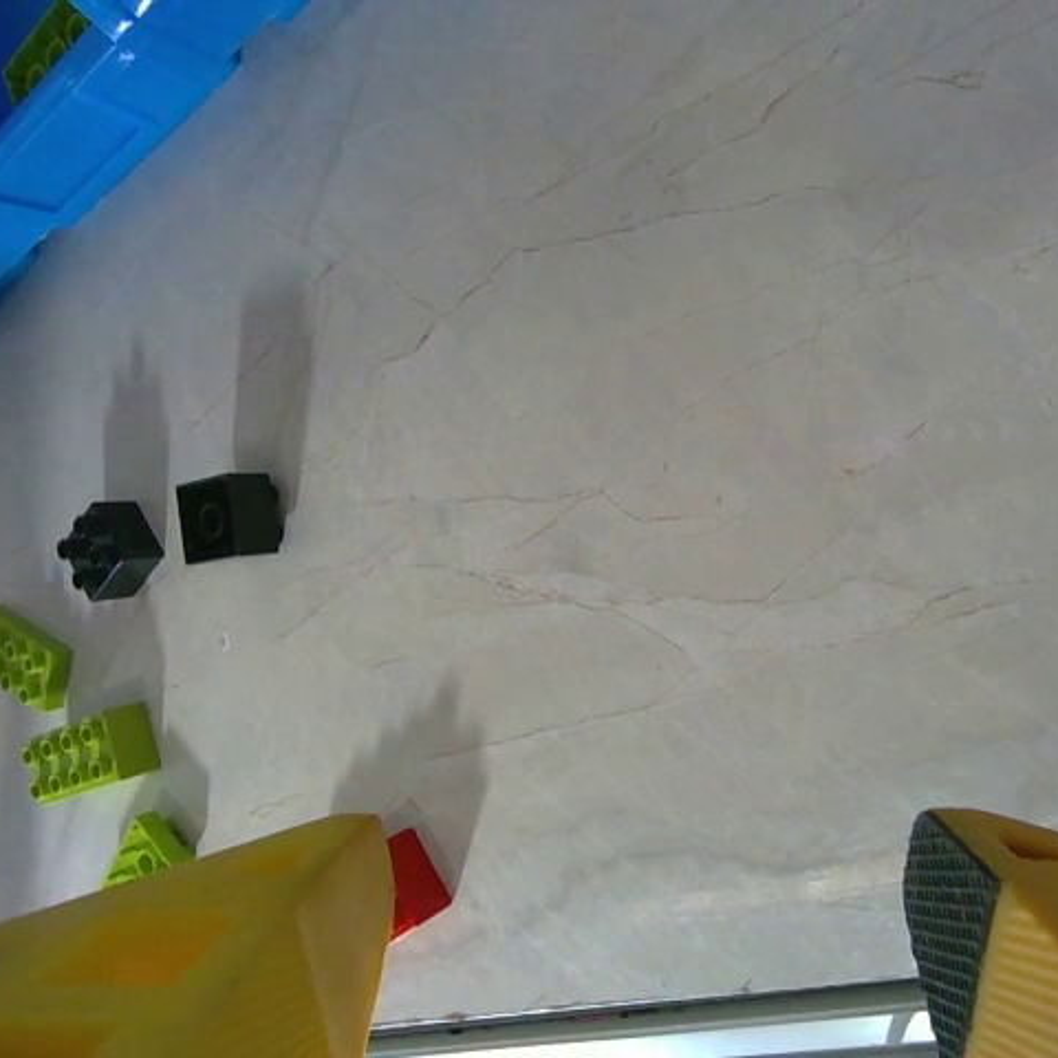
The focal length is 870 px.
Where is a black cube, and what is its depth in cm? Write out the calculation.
Pixel: (232, 519)
Edge pixels: (181, 523), (278, 510)
Span in pixels = √((278 - 181)² + (523 - 510)²) = 98 px
Actual span ≈ 3.7 cm
Depth = focal length × actual span / span in pixels = 870 × 3.7 / 98 = 32.8 cm
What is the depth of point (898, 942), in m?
0.242
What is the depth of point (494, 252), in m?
0.291
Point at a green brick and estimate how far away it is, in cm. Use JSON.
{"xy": [153, 847], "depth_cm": 37.3}
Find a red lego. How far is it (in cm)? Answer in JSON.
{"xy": [422, 893], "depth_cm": 30.7}
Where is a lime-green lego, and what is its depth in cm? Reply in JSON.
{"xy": [12, 651], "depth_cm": 41.3}
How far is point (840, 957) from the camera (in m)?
0.250
